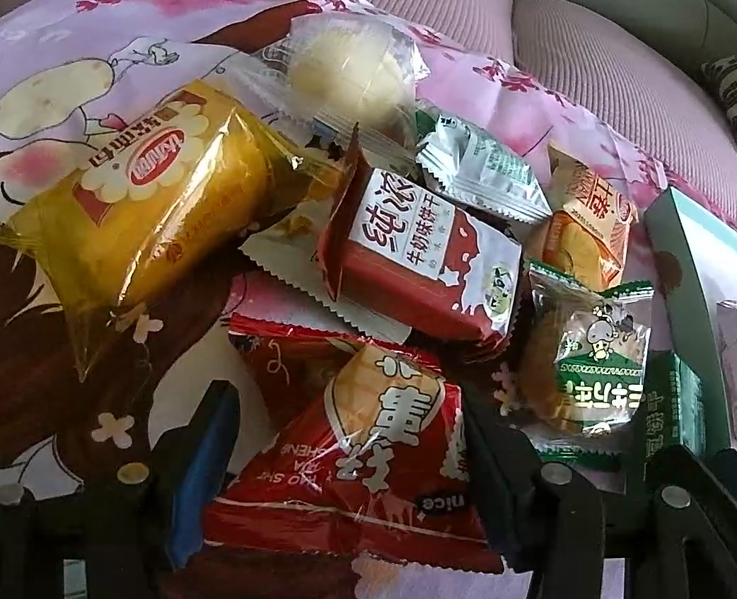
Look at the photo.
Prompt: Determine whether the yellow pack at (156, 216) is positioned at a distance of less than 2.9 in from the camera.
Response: No

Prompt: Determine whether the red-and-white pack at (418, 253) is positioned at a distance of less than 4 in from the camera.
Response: No

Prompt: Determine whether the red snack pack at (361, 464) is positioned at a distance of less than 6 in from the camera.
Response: Yes

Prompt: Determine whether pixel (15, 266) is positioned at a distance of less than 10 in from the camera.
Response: Yes

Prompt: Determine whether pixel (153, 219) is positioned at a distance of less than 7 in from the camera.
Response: Yes

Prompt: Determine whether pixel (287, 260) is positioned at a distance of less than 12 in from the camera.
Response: Yes

